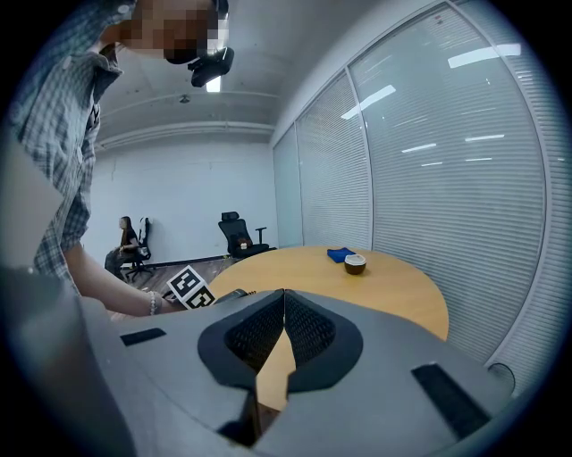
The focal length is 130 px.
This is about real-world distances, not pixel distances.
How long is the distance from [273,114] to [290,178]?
5.306 feet

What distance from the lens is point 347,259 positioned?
0.57 metres

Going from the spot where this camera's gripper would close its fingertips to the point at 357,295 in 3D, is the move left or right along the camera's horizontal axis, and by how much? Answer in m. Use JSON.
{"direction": "right", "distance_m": 0.252}

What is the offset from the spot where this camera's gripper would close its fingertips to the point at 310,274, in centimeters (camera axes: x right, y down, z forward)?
(12.0, 17.7, 48.6)

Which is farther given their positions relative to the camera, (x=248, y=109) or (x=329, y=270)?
(x=248, y=109)

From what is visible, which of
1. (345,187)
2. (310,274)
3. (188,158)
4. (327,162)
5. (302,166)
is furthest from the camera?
(188,158)

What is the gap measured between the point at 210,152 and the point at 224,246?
6.352 feet

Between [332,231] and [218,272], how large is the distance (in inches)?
74.92

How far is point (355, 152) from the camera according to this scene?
933 mm

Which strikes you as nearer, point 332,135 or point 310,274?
point 310,274

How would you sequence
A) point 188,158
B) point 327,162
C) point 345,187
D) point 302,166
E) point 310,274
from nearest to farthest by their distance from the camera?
point 310,274
point 345,187
point 327,162
point 302,166
point 188,158

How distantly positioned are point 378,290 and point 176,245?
3.12 meters

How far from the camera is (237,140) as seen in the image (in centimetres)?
242.3

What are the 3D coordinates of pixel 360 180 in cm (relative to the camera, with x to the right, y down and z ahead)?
(58.0, -34.3, 94.0)

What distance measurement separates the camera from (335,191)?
1202 millimetres

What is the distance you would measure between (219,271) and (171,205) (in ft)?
5.23

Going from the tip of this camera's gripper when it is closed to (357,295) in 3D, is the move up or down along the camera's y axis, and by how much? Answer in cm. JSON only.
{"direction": "down", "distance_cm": 19.4}

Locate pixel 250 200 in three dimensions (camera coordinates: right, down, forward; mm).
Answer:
(-714, -494, 2639)

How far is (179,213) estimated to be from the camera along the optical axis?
219.1 cm

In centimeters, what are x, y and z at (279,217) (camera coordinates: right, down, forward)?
(-13.2, -14.5, 259.9)

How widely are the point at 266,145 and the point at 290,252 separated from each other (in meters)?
2.60

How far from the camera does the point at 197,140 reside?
84.06 inches

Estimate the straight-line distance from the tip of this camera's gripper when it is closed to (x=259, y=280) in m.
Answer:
0.51

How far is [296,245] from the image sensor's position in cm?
206.3

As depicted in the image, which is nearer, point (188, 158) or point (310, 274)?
point (310, 274)

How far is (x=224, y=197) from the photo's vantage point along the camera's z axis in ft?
8.10

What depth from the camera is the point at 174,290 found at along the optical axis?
0.661 ft
